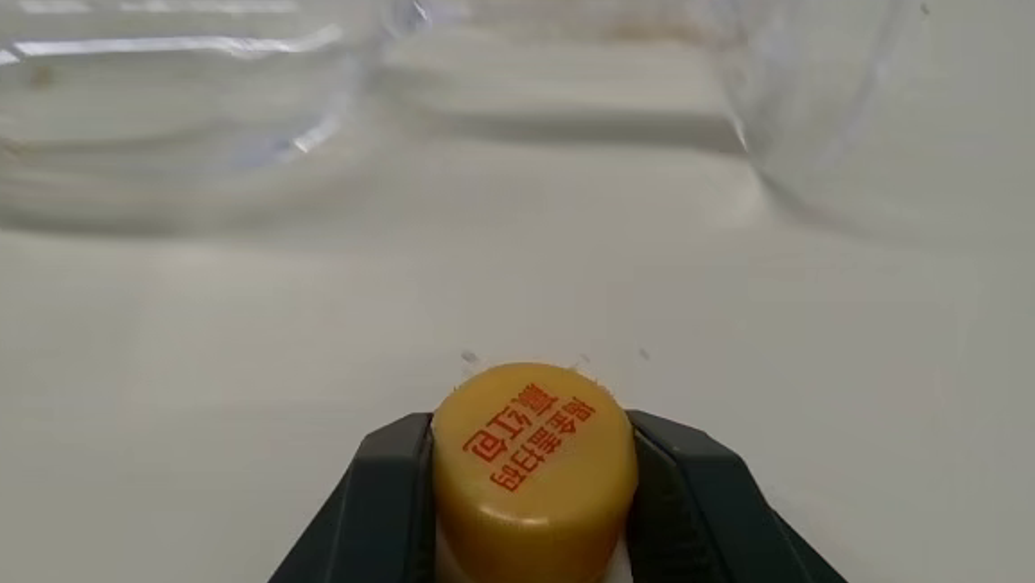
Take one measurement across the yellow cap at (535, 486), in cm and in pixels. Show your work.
Actual size ≈ 2.4 cm
Edges: (436, 486), (635, 486)
Size in the image = 635 - 436 = 199 px
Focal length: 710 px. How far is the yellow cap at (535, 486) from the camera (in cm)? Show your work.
Depth = focal length * actual size / size in the image = 710 * 2.4 / 199 = 8.6 cm
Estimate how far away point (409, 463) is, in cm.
8.0
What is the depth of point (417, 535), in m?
0.07
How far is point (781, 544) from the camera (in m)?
0.07
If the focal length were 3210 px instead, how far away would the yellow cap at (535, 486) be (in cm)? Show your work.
Depth = focal length * actual size / size in the image = 3210 * 2.4 / 199 = 38.7 cm
